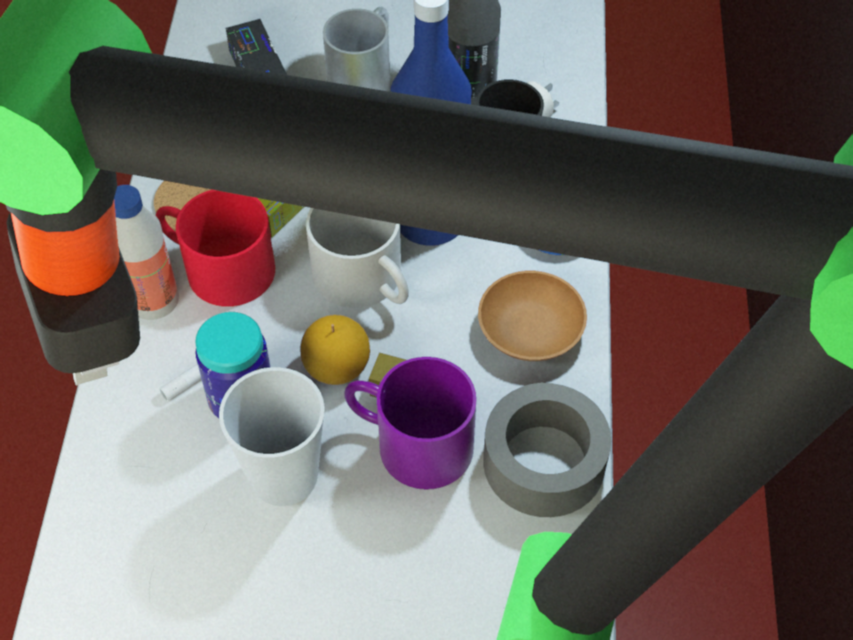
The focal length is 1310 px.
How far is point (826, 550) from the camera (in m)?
1.58
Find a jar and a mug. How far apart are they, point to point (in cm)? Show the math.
Jar: at (228, 354), depth ≈ 116.1 cm
Mug: at (356, 38), depth ≈ 147.5 cm
Offset across the image ≈ 35.9 cm
Depth offset = 147.5 − 116.1 = 31.4 cm
Distance = √(offset across the image² + depth offset²) = √(35.9² + 31.4²) = 47.7 cm
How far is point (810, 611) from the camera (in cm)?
164.3
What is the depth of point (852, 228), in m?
0.52
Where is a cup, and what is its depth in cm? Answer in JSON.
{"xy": [273, 428], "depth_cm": 119.7}
